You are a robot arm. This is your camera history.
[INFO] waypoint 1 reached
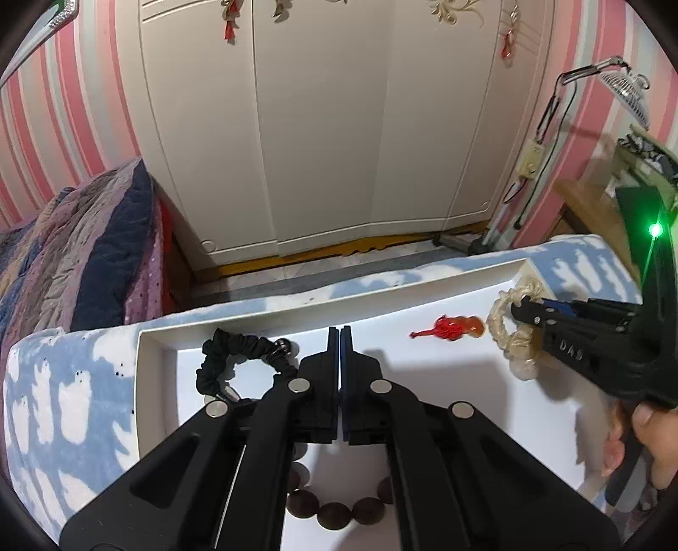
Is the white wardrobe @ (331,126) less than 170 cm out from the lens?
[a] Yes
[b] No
[a] Yes
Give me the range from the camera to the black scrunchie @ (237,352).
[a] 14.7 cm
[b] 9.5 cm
[a] 14.7 cm
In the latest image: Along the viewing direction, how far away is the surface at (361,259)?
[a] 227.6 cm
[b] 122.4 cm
[b] 122.4 cm
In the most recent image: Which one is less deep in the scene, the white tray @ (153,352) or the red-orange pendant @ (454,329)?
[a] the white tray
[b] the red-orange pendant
[a] the white tray
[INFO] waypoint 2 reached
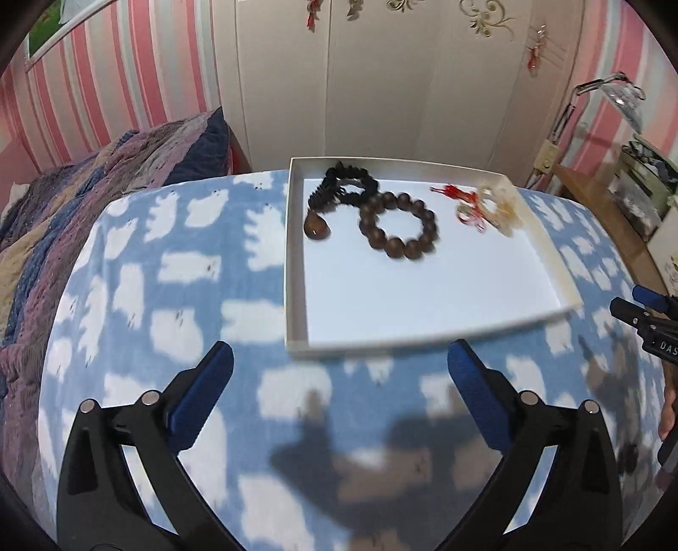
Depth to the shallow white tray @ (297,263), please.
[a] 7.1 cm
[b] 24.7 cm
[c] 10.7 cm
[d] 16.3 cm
[b] 24.7 cm
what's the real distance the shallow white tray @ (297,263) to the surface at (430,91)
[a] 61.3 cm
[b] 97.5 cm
[b] 97.5 cm
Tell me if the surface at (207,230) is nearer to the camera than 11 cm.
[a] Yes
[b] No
[b] No
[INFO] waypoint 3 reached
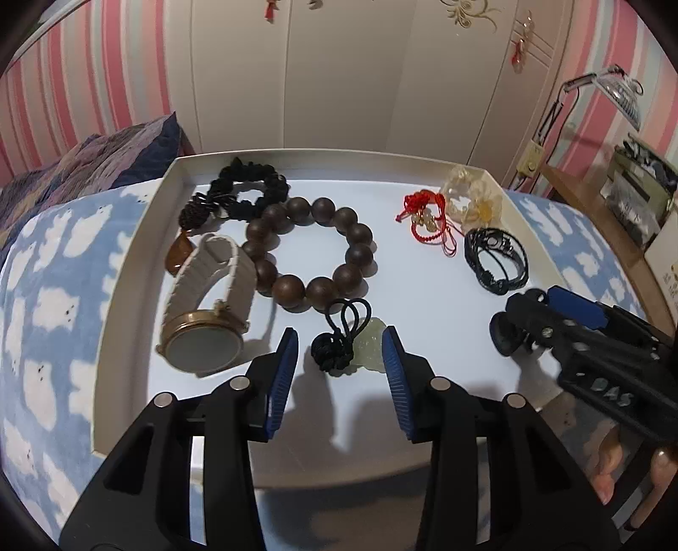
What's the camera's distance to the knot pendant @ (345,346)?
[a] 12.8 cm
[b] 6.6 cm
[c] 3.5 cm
[a] 12.8 cm
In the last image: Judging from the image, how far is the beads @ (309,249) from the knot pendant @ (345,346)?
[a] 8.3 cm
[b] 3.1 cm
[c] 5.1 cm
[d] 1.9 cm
[a] 8.3 cm
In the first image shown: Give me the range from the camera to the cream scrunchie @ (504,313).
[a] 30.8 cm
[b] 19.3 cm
[b] 19.3 cm
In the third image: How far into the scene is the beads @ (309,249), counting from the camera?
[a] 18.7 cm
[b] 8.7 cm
[a] 18.7 cm
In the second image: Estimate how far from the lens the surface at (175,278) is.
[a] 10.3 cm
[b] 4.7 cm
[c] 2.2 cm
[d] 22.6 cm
[d] 22.6 cm
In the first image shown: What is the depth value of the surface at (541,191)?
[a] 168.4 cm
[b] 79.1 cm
[b] 79.1 cm
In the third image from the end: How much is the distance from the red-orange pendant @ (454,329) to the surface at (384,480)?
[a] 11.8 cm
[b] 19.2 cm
[a] 11.8 cm
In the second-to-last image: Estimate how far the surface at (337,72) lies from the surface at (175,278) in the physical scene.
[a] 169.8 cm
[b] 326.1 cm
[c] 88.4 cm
[c] 88.4 cm
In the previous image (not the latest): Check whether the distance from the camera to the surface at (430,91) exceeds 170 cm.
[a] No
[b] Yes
[a] No
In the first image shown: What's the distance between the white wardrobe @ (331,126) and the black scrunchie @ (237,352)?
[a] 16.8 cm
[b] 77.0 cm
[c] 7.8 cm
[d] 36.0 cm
[b] 77.0 cm
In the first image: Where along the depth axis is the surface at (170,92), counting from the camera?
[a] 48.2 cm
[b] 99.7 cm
[a] 48.2 cm
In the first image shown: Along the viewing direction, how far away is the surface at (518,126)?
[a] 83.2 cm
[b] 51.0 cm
[a] 83.2 cm
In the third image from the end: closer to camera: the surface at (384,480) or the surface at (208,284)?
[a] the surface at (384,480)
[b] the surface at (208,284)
[a] the surface at (384,480)
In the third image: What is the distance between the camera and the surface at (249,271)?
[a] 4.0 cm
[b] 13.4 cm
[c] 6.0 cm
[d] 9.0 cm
[b] 13.4 cm
